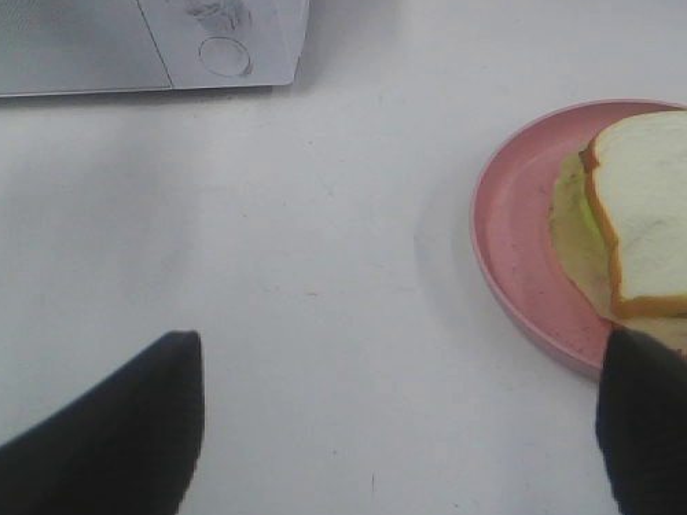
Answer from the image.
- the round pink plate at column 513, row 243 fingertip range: 0.314 m.
